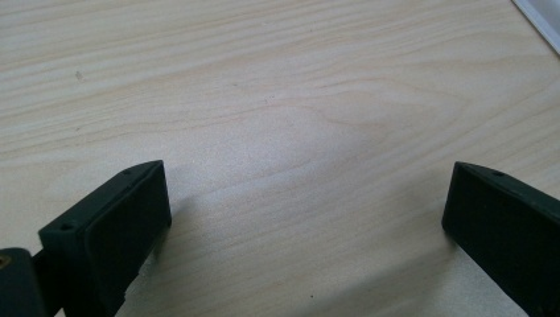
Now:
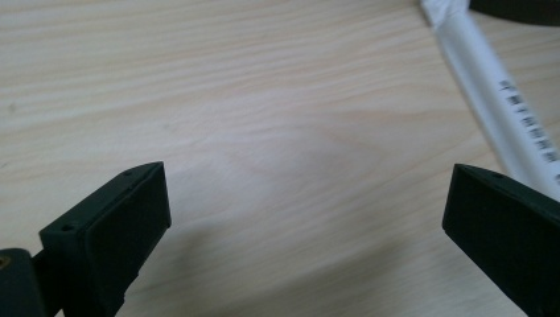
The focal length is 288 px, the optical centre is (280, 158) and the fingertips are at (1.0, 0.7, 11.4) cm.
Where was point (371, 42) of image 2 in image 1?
out of view
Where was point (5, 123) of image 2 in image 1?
[74, 89]
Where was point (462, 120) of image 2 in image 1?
[546, 64]
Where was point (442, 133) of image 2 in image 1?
[526, 77]
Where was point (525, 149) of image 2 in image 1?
out of view
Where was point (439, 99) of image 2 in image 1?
[516, 45]
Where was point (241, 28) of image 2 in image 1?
out of view
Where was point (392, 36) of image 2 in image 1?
out of view
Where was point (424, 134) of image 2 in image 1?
[506, 79]
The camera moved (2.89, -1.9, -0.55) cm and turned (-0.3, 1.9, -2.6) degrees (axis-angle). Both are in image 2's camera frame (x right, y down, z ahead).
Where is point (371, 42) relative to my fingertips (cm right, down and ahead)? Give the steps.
In image 1: out of view, so can't triangulate
Depth ≈ 15.6 cm
Right of the camera = (x - centre x) * depth / focal length = (371 - 280) * 15.6 / 288 = 4.9 cm
Down from the camera = (y - centre y) * depth / focal length = (42 - 158) * 15.6 / 288 = -6.3 cm
From the fingertips = (right, down, depth) - fingertips = (4.9, -6.3, 15.6) - (1.0, 0.7, 11.4) = (3.9, -7.0, 4.2) cm
Between the fingers? no
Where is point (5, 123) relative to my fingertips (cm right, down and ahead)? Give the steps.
In image 1: (74, 89)
Lens distortion: small
Without the rotation = (74, 89) rotated by (0.3, -1.9, 2.6) degrees = (62, 76)
Shift in x = 62 - 5 = 57 px
Pixels from centre = 62 - 280 = -218 px
Depth = (focal length * move right - pixels from centre * move ahead) / shift = (288 * 2.89 - (-218) * (-0.55)) / 57 = (832.32 - 119.9) / 57 = 712.42 / 57 = 12.5 cm
Right of the camera = (x - centre x) * depth / focal length = (5 - 280) * 12.5 / 288 = -11.9 cm
Down from the camera = (y - centre y) * depth / focal length = (123 - 158) * 12.5 / 288 = -1.5 cm
From the fingertips = (right, down, depth) - fingertips = (-11.9, -1.5, 12.5) - (1.0, 0.7, 11.4) = (-12.9, -2.2, 1.1) cm
Between the fingers? no
